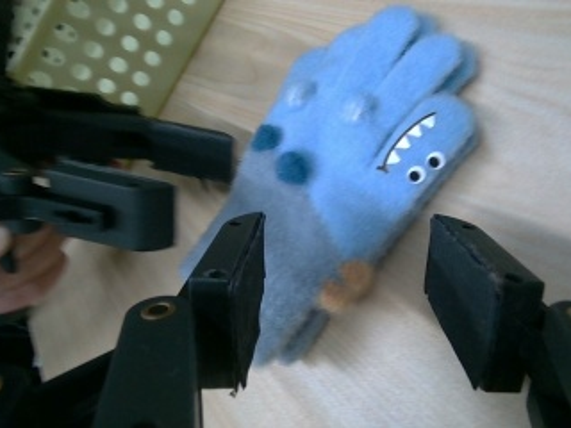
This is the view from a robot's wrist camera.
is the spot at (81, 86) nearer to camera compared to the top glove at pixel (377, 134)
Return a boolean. False
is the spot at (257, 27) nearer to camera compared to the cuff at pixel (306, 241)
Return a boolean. False
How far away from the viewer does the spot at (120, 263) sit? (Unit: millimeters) Around 255 millimeters.
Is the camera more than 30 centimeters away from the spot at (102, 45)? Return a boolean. False
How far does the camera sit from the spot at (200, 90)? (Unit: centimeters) Around 25.1 centimeters.
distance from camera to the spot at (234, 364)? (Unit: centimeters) Around 7.3 centimeters.
